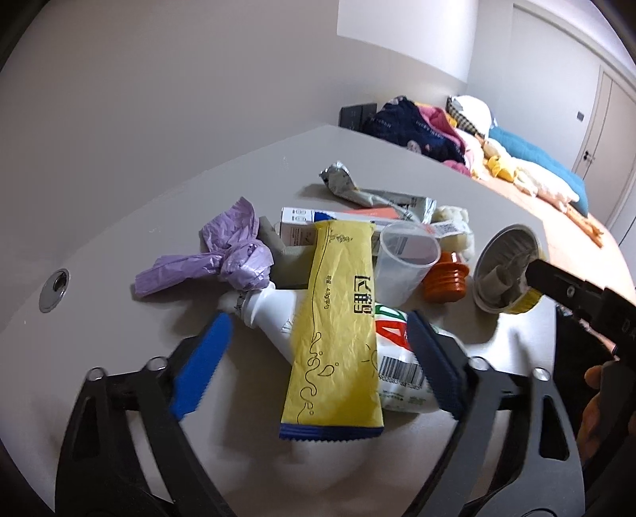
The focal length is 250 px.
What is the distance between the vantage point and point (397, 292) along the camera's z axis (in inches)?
6.87

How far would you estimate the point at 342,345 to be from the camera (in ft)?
0.377

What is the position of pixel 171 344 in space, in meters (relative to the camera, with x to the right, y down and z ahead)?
(-0.110, 0.067, 0.149)

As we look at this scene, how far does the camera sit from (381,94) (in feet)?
2.015

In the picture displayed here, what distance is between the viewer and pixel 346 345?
11.5 cm

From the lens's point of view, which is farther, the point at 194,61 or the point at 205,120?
the point at 205,120

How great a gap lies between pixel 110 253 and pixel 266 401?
0.776 ft

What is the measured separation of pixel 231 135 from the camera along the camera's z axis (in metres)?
0.331

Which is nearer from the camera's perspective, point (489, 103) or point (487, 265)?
point (487, 265)

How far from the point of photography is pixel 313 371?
0.351 feet

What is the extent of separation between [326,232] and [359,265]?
0.034 metres

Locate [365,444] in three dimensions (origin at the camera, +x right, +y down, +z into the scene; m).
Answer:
(0.027, 0.116, 0.114)

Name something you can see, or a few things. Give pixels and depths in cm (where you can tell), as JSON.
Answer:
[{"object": "white bottle", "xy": [278, 314], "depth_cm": 13.7}, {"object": "white fluffy wad", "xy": [469, 245], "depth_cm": 21.5}, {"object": "crumpled purple bag", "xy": [223, 255]}, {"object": "clear plastic cup", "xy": [406, 263]}, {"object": "crushed silver wrapper", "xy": [358, 191], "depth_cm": 27.5}, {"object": "white box", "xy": [296, 224], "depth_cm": 18.8}]

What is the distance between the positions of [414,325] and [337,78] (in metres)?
0.534

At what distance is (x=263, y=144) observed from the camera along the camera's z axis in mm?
394

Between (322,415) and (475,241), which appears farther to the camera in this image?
(475,241)

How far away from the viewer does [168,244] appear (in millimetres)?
219
